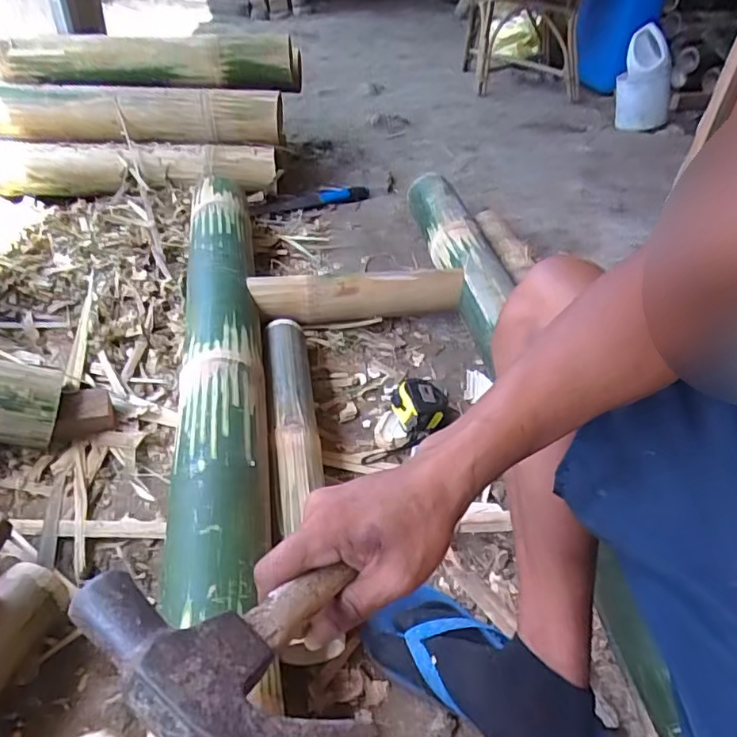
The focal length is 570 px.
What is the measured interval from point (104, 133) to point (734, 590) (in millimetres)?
1279

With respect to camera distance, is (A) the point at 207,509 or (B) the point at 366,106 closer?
(A) the point at 207,509

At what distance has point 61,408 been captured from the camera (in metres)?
0.761

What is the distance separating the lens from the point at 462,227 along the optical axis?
106.6 centimetres

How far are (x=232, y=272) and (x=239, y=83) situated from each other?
1.838 feet

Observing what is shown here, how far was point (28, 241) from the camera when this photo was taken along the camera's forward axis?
1103 mm

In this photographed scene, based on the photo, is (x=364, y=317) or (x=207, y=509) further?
(x=364, y=317)

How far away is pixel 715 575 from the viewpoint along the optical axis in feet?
1.196

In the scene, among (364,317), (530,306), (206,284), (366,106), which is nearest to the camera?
(530,306)

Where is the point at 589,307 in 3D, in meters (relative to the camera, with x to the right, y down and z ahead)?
(0.150, -0.042, 0.387)

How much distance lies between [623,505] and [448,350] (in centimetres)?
57.3

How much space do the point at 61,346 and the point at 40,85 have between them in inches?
27.55

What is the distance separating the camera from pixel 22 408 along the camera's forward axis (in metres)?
0.707

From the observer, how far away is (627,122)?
190.9 cm

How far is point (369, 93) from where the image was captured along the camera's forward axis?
6.751 feet

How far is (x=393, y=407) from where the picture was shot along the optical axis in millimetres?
822

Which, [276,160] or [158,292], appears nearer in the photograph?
[158,292]

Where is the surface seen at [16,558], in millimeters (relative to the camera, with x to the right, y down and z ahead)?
(-403, 217, 654)

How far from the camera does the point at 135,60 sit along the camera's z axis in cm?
120.1

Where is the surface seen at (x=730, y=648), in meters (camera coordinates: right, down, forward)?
(0.211, 0.163, 0.333)

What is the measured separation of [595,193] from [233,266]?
1.019 m

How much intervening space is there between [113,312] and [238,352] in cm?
31.2

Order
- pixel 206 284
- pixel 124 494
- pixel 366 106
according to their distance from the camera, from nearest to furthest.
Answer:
pixel 124 494 < pixel 206 284 < pixel 366 106
